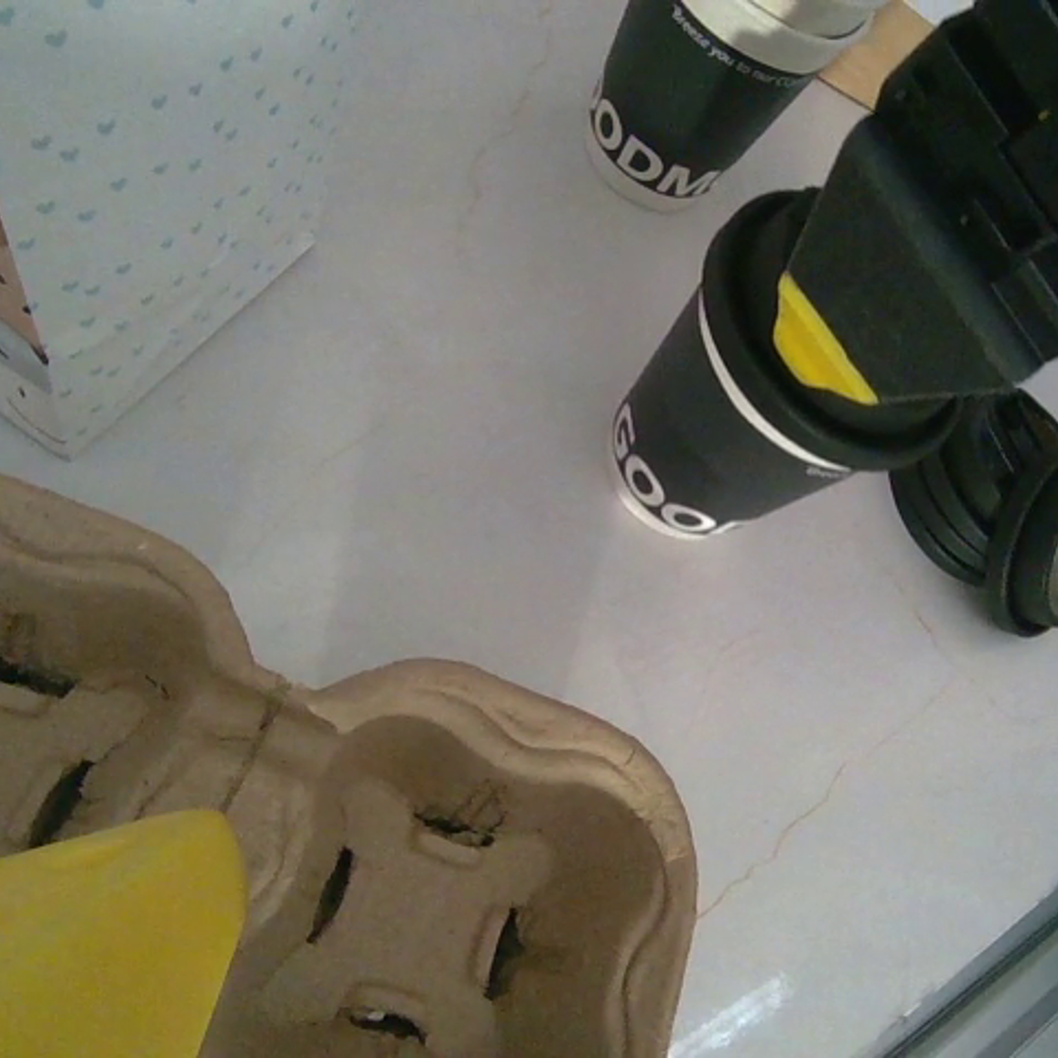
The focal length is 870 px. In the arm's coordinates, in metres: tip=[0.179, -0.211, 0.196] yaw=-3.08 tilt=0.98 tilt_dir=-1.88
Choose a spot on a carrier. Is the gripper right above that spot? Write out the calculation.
Carrier: pixel (393, 838)
Going straight down, the gripper lands at: (389, 894)
Error right in the image ≈ 0.000 m
Error up in the image ≈ 0.013 m
Image right, in the arm's axes = (cos(yaw), sin(yaw)) = (cos(-3.08), sin(-3.08)) = (-0.998, -0.062)
Image up, in the arm's axes = (-sin(yaw), cos(yaw)) = (0.062, -0.998)
Move = error right × image right + error up × image up = 0.000 × (-0.998, -0.062) + 0.013 × (0.062, -0.998) = (0.001, -0.013) m
New position = tip + move = (0.179, -0.211) + (0.001, -0.013) = (0.180, -0.224) m
Distance to move = √(0.001² + (-0.013)²) = 0.013 m
Lined up (within 0.02 m)? 0.013 < 0.02, so yes
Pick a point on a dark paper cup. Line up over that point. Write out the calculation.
Dark paper cup: pixel (715, 430)
Going straight down, the gripper lands at: (389, 894)
Error right in the image ≈ 0.068 m
Error up in the image ≈ 0.123 m
Image right, in the arm's axes = (cos(yaw), sin(yaw)) = (cos(-3.08), sin(-3.08)) = (-0.998, -0.062)
Image up, in the arm's axes = (-sin(yaw), cos(yaw)) = (0.062, -0.998)
Move = error right × image right + error up × image up = 0.068 × (-0.998, -0.062) + 0.123 × (0.062, -0.998) = (-0.060, -0.127) m
New position = tip + move = (0.179, -0.211) + (-0.060, -0.127) = (0.119, -0.338) m
Distance to move = √((-0.060)² + (-0.127)²) = 0.140 m
Lined up before moving (within 0.02 m)? 0.140 ≥ 0.02, so no
